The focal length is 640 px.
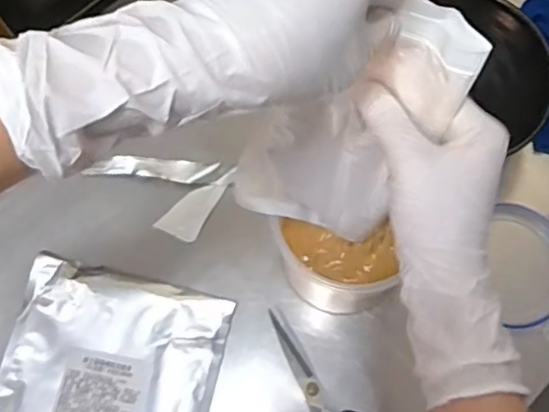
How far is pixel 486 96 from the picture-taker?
60.4 centimetres

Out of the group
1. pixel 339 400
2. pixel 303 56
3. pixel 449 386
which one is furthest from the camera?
pixel 339 400

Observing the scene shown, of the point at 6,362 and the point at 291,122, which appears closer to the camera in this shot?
the point at 291,122

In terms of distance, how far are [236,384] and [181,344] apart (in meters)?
0.064

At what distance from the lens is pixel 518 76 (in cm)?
60.0

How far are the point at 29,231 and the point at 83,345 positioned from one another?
0.128m

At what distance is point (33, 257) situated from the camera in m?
0.630

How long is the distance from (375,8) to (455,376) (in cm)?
18.1

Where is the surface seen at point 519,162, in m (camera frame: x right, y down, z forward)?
(0.258, -0.046, 0.659)

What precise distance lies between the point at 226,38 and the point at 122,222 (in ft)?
1.415

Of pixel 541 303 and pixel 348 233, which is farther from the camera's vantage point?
pixel 541 303

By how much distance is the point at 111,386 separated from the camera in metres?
0.592

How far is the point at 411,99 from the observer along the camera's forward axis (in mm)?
344

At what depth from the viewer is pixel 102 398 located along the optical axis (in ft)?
1.940

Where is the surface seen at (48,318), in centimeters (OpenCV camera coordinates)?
(-21.2, 10.6, 61.2)

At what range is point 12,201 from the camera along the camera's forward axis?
0.659 metres

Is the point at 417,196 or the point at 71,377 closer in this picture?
the point at 417,196

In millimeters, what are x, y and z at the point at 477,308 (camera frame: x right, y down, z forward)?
(102, 51, 316)

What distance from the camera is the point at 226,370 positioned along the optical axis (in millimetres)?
599

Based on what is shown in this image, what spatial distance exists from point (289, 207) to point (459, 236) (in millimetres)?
204

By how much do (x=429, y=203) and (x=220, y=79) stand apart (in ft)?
0.450

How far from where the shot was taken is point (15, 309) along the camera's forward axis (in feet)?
2.022

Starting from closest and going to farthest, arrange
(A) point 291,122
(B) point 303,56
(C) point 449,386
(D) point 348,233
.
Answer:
1. (B) point 303,56
2. (C) point 449,386
3. (A) point 291,122
4. (D) point 348,233
